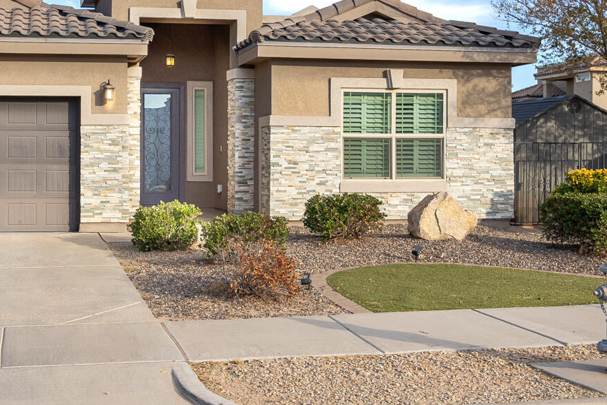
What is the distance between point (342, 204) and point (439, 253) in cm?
160

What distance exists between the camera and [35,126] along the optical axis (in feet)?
44.1

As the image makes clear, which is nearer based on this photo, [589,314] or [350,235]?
[589,314]

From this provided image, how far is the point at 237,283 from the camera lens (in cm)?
890

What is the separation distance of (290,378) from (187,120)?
11684 mm

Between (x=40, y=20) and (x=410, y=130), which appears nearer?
(x=40, y=20)

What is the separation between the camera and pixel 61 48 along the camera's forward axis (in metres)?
13.1

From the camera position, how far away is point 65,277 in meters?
9.80

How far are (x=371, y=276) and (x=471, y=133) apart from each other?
659cm

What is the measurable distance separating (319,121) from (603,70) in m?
7.18

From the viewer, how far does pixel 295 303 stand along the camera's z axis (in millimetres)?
8912

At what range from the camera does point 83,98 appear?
13441 millimetres

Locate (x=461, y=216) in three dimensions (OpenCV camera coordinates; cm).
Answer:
(248, 19, 1410)

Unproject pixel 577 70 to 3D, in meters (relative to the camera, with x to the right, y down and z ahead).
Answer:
(5.51, -2.76, 18.02)

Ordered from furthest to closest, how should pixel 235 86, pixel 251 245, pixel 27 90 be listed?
pixel 235 86, pixel 27 90, pixel 251 245

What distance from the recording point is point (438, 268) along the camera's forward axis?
37.6ft

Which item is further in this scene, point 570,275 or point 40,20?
point 40,20

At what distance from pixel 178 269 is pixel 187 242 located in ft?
4.92

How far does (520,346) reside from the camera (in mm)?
7496

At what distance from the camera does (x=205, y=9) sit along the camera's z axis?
16.1 metres

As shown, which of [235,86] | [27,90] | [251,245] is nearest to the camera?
[251,245]

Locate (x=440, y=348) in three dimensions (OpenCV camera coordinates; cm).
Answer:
(110, 119, 735)

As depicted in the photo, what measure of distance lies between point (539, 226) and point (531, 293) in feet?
23.0
